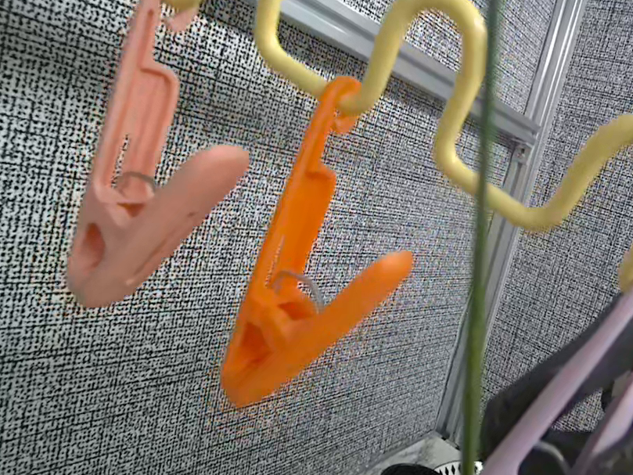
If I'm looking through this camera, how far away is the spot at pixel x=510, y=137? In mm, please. 715 millimeters.
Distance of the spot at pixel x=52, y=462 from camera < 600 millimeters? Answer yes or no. Yes.
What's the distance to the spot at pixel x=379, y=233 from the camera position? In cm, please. 61.9 centimeters.
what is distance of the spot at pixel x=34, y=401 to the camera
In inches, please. 16.6 inches.
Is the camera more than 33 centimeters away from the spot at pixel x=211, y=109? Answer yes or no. Yes.
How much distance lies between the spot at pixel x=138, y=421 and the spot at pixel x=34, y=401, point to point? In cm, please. 8.2 centimeters.
